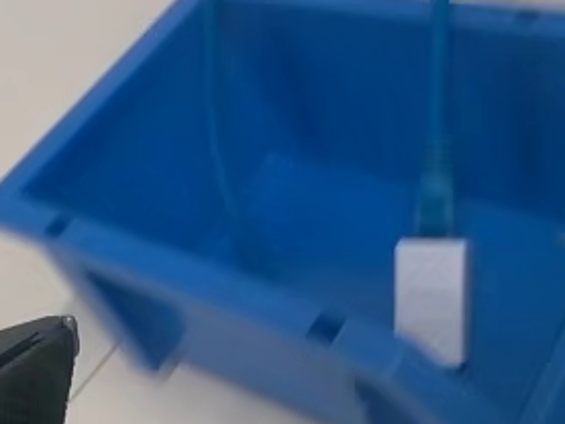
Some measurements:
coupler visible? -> Yes
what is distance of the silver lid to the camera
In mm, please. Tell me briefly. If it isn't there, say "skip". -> skip
